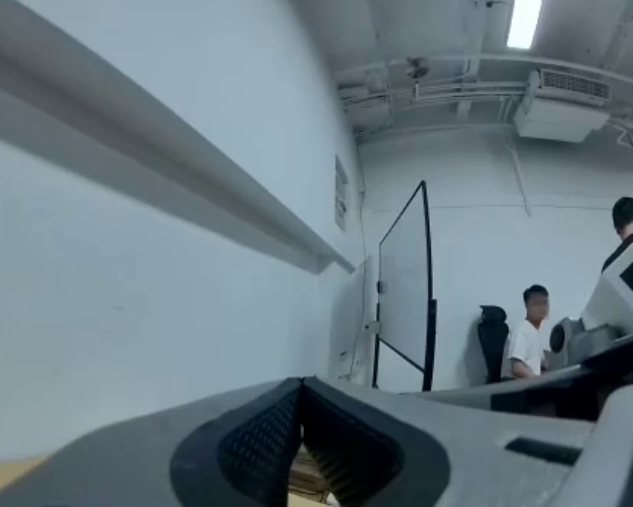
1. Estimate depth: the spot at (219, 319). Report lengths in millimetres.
751 mm
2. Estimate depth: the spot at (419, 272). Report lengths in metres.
1.115 m
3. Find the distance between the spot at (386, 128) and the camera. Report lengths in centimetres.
247.9 cm
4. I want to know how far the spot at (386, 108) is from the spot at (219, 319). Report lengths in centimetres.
250.2 cm
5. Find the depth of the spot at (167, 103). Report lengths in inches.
15.2 in
